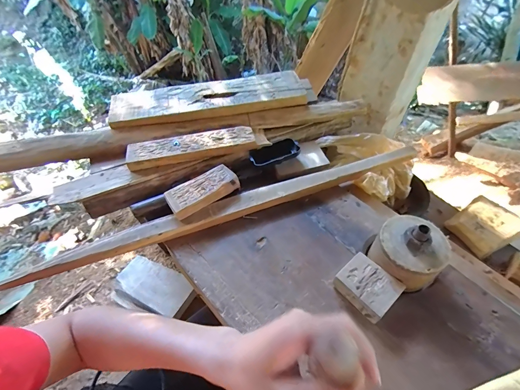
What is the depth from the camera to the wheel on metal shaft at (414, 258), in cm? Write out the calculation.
Opposite edges: (383, 222), (440, 273)
Real span parallel to the image plane ≈ 11.9 cm
Apparent span = √((440 - 383)² + (273 - 222)²) = 76 px
Focal length ≈ 280 px
Depth = focal length × real span / apparent span = 280 × 11.9 / 76 = 43.8 cm
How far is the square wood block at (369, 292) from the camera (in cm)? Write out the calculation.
Opposite edges: (342, 267), (390, 307)
Real span parallel to the image plane ≈ 9.8 cm
Apparent span = √((390 - 342)² + (307 - 267)²) = 62 px
Depth = focal length × real span / apparent span = 280 × 9.8 / 62 = 44.3 cm
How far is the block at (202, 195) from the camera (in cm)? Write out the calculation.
Opposite edges: (170, 207), (236, 174)
Real span parallel to the image plane ≈ 14.5 cm
Apparent span = √((236 - 170)² + (207 - 174)²) = 74 px
Depth = focal length × real span / apparent span = 280 × 14.5 / 74 = 54.9 cm
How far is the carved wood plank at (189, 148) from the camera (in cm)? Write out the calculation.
Opposite edges: (125, 159), (264, 135)
Real span parallel to the image plane ≈ 30.8 cm
Apparent span = √((264 - 125)² + (159 - 135)²) = 141 px
Depth = focal length × real span / apparent span = 280 × 30.8 / 141 = 61.2 cm
